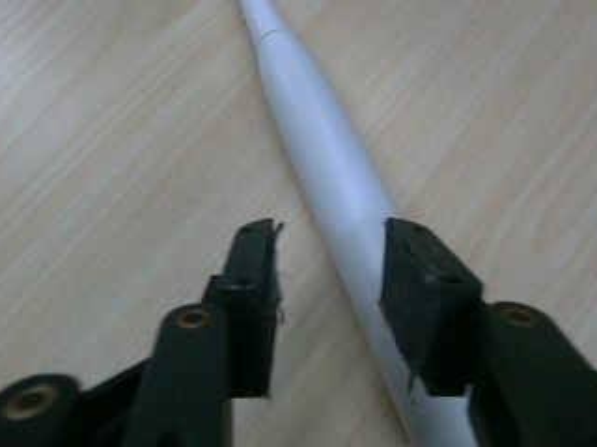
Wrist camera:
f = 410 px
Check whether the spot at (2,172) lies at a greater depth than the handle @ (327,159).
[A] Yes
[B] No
[A]
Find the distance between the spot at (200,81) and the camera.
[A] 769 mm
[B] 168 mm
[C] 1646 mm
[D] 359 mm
[B]
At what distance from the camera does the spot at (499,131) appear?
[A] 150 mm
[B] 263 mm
[A]
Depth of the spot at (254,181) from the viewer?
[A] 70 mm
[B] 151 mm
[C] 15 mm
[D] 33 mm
[B]
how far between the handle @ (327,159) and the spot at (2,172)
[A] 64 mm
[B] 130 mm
[B]
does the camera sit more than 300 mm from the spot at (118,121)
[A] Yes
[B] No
[B]
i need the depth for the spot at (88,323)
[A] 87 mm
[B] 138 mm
[B]
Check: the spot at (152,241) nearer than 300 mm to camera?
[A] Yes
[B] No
[A]
